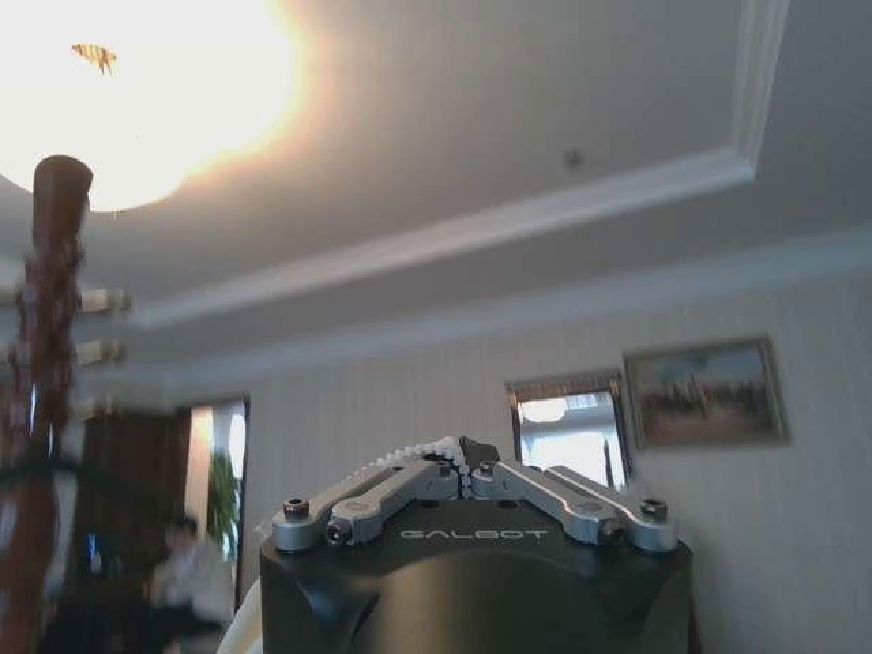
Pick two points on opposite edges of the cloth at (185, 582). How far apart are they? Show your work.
Actual span ≈ 48.6 cm
Opposite edges: (153, 582), (232, 582)
Span in the image = 232 − 153 = 79 px
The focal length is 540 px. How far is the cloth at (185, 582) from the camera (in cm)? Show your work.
Depth = focal length × actual span ÷ span in the image = 540 × 48.6 ÷ 79 = 332.2 cm
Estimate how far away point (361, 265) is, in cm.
315.9
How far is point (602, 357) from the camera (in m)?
3.427
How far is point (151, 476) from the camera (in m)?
4.604
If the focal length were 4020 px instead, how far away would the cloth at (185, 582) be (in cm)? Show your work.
Depth = focal length × actual span ÷ span in the image = 4020 × 48.6 ÷ 79 = 2473.1 cm
